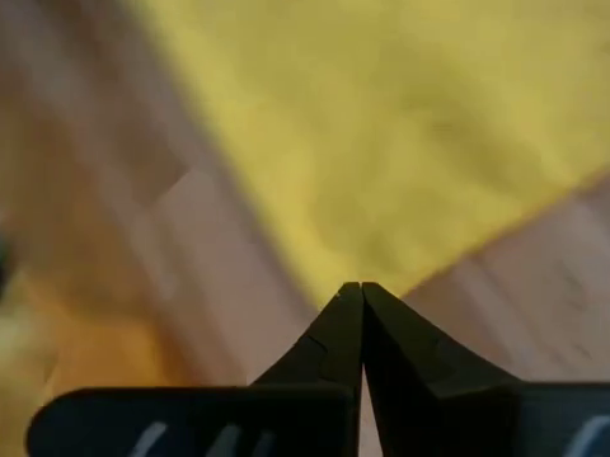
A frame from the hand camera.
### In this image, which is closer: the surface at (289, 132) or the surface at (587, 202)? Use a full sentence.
Of the surface at (289, 132) and the surface at (587, 202), the lower depth value goes to the surface at (587, 202).

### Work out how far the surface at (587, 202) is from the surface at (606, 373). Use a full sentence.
A straight line from the surface at (587, 202) to the surface at (606, 373) would be 6.7 cm long.

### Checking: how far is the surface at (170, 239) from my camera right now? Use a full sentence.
The z-distance from the camera to the surface at (170, 239) is 22.9 cm.

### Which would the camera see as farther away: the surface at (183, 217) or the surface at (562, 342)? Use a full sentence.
Given the surface at (183, 217) and the surface at (562, 342), the farther one from the lens is the surface at (183, 217).

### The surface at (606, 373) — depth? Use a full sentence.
The surface at (606, 373) appears at a camera distance of 15.2 cm.

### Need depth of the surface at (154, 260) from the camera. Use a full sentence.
From the viewpoint of this photo, the surface at (154, 260) is 23.3 cm away.

